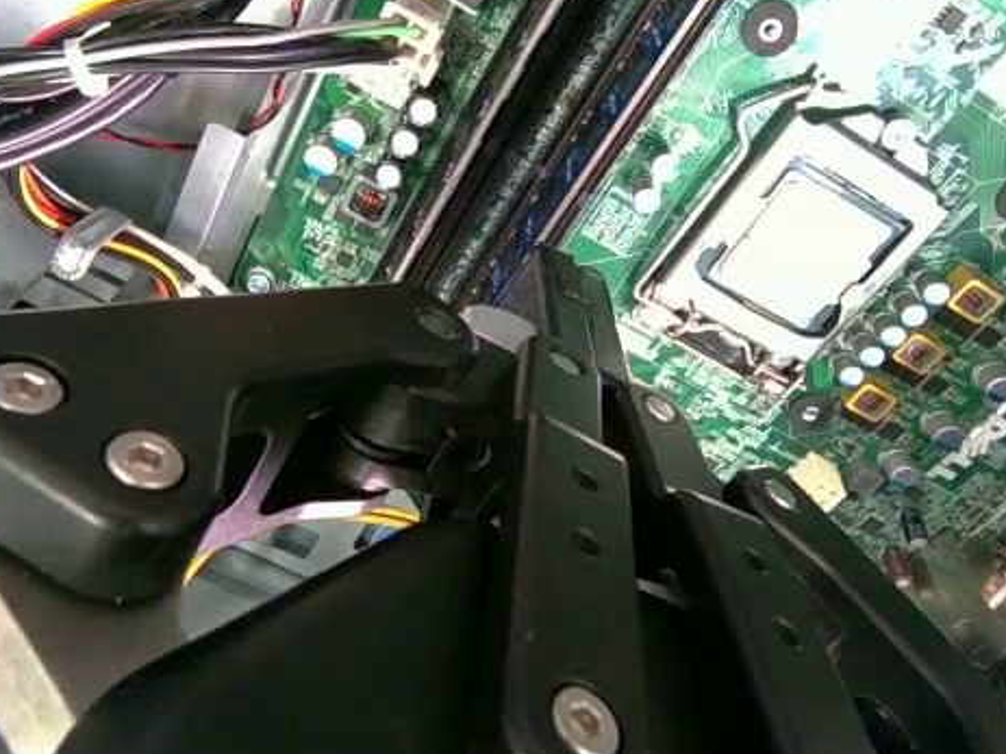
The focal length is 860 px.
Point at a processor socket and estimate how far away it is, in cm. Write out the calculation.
Pixel: (820, 216)
Edges: (697, 349), (877, 149)
Span in pixels = √((877 - 697)² + (349 - 149)²) = 269 px
Physical span ≈ 6.6 cm
Depth = focal length × physical span / span in pixels = 860 × 6.6 / 269 = 21.1 cm
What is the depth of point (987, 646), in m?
0.24
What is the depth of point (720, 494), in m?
0.12
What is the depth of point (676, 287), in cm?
21.6
